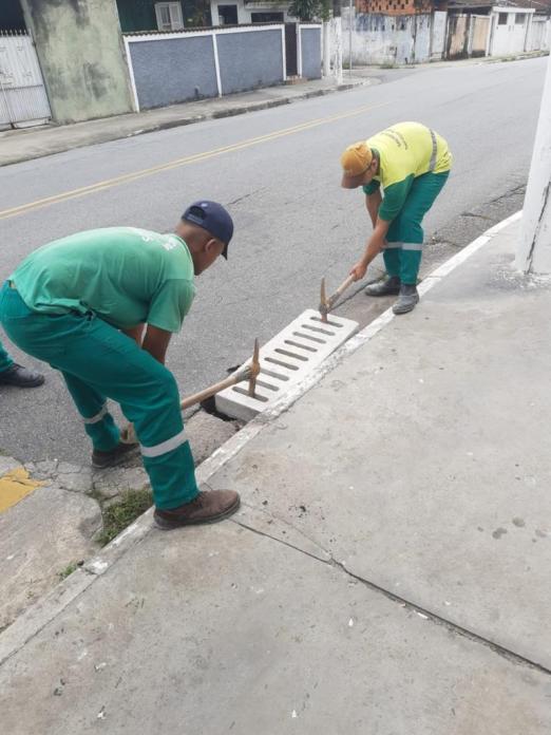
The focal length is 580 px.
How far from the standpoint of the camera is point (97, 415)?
3.02 m

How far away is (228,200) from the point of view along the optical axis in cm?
738

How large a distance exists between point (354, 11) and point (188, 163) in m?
26.4

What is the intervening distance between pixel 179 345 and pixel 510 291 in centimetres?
260

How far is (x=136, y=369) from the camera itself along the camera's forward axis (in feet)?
7.47

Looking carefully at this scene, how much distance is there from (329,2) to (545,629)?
24.0 meters

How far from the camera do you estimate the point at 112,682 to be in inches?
79.2

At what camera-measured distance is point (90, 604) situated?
2277 mm

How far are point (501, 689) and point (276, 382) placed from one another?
2.16 metres

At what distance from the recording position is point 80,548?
270 centimetres

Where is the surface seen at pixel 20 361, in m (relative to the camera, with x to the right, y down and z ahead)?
(-1.85, -0.04, 4.17)

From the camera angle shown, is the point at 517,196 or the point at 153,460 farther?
the point at 517,196

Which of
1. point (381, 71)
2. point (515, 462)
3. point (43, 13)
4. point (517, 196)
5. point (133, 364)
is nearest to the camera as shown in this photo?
point (133, 364)

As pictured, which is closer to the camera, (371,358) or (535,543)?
(535,543)

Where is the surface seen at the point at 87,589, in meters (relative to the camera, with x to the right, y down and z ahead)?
(-0.76, 0.90, 2.34)

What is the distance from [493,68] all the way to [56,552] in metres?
26.6

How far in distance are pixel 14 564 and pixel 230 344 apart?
217 centimetres

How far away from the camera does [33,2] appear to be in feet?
42.7

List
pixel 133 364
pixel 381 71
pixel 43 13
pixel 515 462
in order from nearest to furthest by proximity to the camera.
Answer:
pixel 133 364
pixel 515 462
pixel 43 13
pixel 381 71

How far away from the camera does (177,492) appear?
2525 millimetres

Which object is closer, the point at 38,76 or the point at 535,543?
the point at 535,543

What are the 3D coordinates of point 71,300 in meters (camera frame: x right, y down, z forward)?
(-0.80, -0.26, 2.24)

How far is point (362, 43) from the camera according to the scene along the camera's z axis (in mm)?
30062
